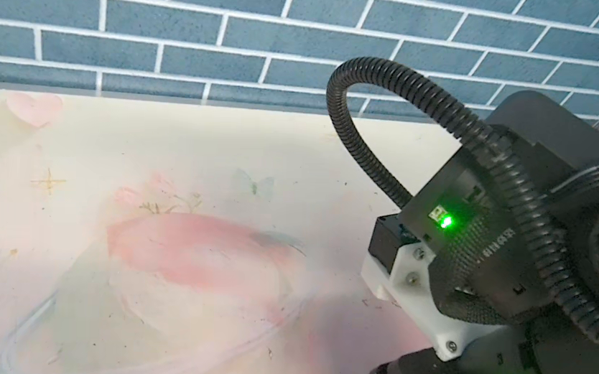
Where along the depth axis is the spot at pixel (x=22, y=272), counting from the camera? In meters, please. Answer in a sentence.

Along the camera's viewing axis, the spot at pixel (x=22, y=272) is 0.331m out.

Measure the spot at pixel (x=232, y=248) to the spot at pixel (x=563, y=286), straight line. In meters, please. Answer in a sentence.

Measured in 3D, the distance from the spot at pixel (x=232, y=248) to the spot at pixel (x=563, y=286) is 0.290m.

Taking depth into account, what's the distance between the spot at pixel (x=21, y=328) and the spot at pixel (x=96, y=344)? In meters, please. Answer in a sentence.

The vector from the spot at pixel (x=21, y=328) to the spot at pixel (x=96, y=344) has a length of 0.053m.

